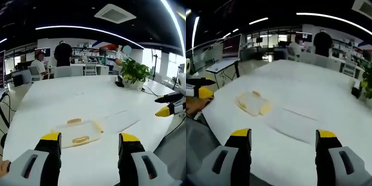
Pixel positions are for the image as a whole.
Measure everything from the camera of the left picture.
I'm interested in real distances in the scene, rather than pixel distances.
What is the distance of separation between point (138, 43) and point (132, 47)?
3.826 feet

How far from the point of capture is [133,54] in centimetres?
584.8

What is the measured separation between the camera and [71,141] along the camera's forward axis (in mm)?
251

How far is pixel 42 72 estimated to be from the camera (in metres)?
1.777

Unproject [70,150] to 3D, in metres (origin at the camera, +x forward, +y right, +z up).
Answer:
(0.218, -0.075, -0.191)

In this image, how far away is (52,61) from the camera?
4212 mm

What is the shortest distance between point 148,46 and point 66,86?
6906 mm

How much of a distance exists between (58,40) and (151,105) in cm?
604.0

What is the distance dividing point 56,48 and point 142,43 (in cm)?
592.3

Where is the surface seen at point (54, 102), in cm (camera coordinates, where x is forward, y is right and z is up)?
(49.1, -25.2, -5.8)

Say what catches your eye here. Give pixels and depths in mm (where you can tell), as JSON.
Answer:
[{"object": "stand", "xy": [3, 116]}, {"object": "white table", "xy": [65, 101], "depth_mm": 515}, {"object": "potted plant", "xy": [134, 71], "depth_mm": 740}]

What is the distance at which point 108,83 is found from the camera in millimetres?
928

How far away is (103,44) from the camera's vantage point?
5.692 meters

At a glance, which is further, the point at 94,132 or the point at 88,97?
the point at 88,97

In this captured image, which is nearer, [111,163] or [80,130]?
[111,163]

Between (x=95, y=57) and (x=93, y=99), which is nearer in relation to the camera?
(x=93, y=99)

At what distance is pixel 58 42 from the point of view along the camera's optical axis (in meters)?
4.444

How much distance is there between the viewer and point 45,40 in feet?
13.010
